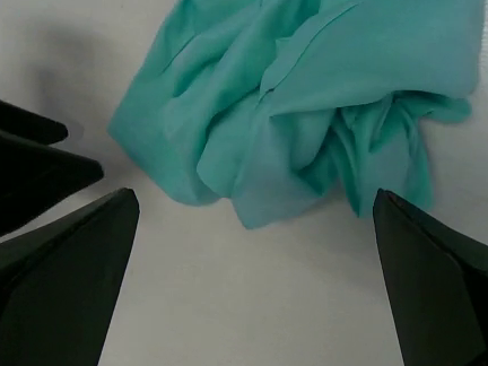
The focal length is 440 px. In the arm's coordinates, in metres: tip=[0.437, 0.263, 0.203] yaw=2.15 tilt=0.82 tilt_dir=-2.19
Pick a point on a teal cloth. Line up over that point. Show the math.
Teal cloth: at (285, 87)
Where the gripper would land: (340, 151)
Gap right in the picture ≈ -0.015 m
Gap up in the picture ≈ 0.037 m
Picture right, in the arm's axes = (cos(yaw), sin(yaw)) = (cos(2.15), sin(2.15)) = (-0.547, 0.837)
Picture up, in the arm's axes = (-sin(yaw), cos(yaw)) = (-0.837, -0.547)
Move = gap right · picture right + gap up · picture up = -0.015 · (-0.547, 0.837) + 0.037 · (-0.837, -0.547) = (-0.023, -0.033) m
Goal = tip + move = (0.437, 0.263) + (-0.023, -0.033) = (0.414, 0.230) m
Distance to move = √((-0.023)² + (-0.033)²) = 0.040 m
Lined up before the move (within 0.02 m)? 0.040 ≥ 0.02, so no
